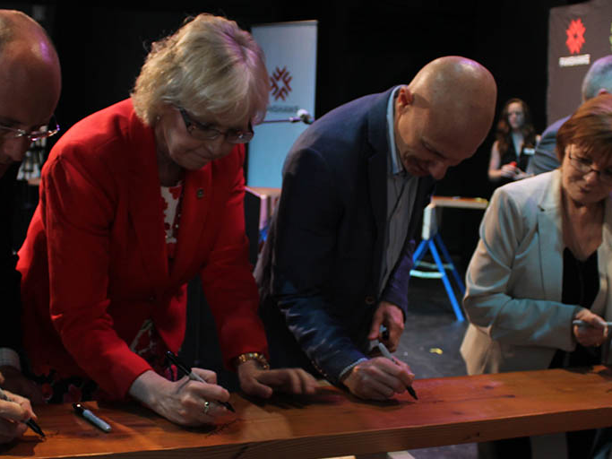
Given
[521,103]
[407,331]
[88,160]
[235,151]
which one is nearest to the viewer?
[88,160]

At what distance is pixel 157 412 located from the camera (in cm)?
146

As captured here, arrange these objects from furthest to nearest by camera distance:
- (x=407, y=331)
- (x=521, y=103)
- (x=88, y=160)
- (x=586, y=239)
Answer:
(x=521, y=103)
(x=407, y=331)
(x=586, y=239)
(x=88, y=160)

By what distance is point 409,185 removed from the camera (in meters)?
1.87

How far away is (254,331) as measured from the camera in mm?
1636

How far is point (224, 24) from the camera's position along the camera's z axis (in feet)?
4.76

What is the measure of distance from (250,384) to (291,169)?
0.51 m

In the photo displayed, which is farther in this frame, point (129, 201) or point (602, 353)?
point (602, 353)

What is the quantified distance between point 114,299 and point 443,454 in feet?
7.56

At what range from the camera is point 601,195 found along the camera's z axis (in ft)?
6.85

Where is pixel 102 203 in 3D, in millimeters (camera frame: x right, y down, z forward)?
(-420, -53, 1434)

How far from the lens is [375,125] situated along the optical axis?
1746 mm

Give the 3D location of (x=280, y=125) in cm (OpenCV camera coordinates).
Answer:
(-27, -112, 756)

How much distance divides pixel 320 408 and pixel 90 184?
0.71 metres

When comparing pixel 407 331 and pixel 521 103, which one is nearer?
pixel 407 331

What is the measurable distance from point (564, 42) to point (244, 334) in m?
5.69

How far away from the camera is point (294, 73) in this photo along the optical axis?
7.43m

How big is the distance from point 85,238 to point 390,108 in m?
0.81

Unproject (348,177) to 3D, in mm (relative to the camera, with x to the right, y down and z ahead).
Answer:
(100, -126, 1716)

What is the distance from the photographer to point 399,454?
1.97 meters

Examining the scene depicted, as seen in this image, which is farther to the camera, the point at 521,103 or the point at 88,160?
the point at 521,103

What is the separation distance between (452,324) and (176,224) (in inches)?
180

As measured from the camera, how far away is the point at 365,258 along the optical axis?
179cm
